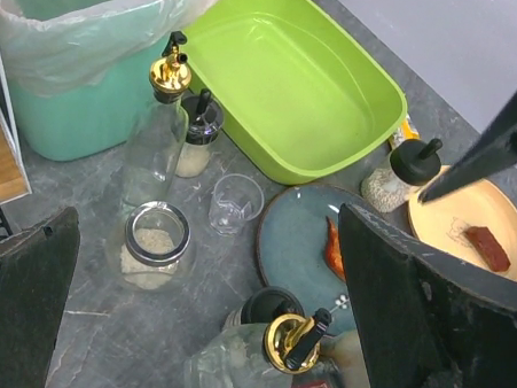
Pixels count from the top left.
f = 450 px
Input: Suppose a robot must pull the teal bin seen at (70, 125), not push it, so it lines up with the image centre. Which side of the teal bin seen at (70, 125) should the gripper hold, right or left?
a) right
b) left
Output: a
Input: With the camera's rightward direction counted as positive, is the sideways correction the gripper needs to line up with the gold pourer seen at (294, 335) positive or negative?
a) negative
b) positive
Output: b
